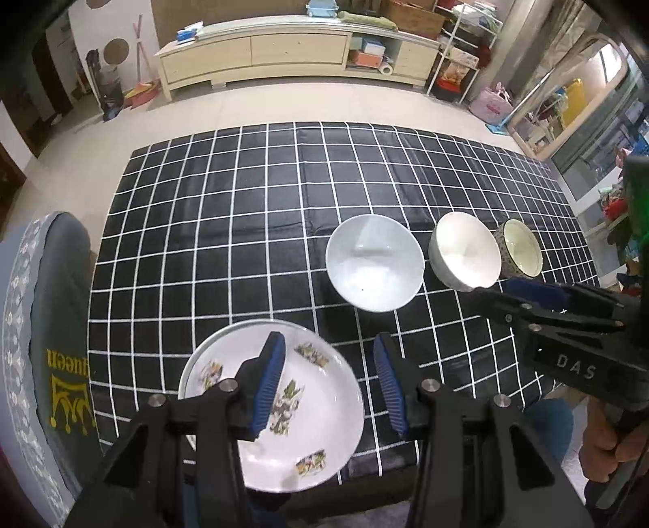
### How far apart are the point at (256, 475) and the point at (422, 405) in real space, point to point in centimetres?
23 centimetres

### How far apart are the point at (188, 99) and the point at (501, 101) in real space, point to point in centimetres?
204 centimetres

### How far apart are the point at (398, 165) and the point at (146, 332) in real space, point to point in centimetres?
46 centimetres

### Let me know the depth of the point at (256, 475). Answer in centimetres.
19 centimetres

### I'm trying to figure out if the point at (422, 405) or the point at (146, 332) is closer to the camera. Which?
the point at (422, 405)

